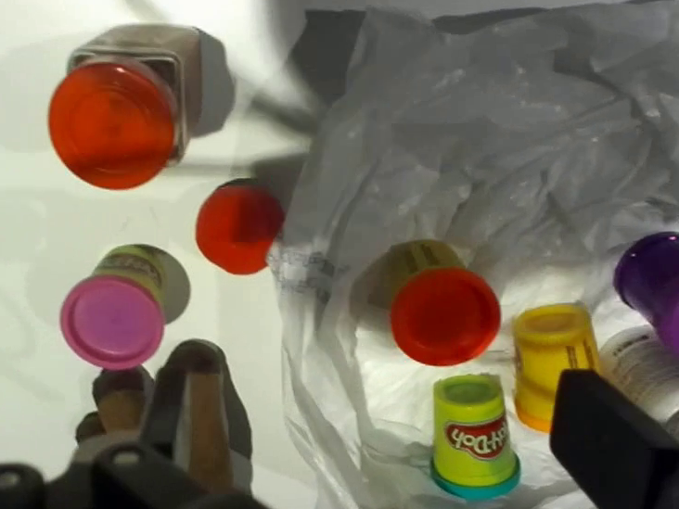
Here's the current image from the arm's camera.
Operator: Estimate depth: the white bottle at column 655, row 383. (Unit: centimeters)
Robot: 32.9 centimeters.
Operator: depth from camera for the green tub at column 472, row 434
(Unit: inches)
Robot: 14.5 inches.
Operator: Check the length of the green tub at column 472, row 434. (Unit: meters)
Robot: 0.071 meters.
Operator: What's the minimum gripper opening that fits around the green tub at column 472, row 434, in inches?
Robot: 1.6 inches.
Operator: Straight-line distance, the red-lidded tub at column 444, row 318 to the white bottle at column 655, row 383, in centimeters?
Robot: 10.9 centimeters.
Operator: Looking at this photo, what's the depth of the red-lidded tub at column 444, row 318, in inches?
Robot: 12.7 inches.
